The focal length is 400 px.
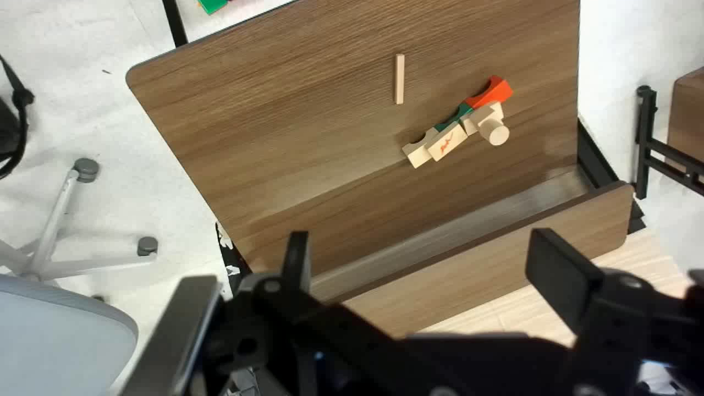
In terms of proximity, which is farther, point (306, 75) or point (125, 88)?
point (125, 88)

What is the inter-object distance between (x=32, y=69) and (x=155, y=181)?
42.8 centimetres

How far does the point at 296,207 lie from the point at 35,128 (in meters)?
0.982

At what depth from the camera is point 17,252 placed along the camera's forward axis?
117.2 cm

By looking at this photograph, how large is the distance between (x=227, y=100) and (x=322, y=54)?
0.141 meters

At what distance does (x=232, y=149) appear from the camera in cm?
58.1

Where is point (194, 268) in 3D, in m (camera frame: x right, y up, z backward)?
(-0.603, -0.262, -1.532)

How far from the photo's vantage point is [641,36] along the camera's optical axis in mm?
1364

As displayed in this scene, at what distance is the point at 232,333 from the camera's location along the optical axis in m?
0.102

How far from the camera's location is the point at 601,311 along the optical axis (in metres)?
0.094

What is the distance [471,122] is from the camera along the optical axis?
60.7cm

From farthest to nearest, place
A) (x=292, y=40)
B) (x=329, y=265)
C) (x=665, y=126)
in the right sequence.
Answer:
(x=665, y=126)
(x=329, y=265)
(x=292, y=40)

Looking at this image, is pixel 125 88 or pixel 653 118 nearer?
pixel 125 88

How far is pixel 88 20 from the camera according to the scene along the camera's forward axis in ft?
3.455

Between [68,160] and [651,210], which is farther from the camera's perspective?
[651,210]

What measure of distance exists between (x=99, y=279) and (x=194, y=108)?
123.8 centimetres

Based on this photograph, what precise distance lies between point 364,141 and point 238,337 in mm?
536

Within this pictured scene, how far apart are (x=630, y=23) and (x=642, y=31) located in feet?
0.210

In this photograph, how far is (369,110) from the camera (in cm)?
59.7

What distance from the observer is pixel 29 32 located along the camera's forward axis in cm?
104.0

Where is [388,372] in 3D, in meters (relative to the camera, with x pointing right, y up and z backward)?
(0.006, -0.033, -0.076)

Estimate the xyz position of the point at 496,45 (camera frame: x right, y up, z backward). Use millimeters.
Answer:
(208, 225, -587)

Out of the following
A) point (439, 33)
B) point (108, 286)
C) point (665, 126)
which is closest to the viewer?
point (439, 33)
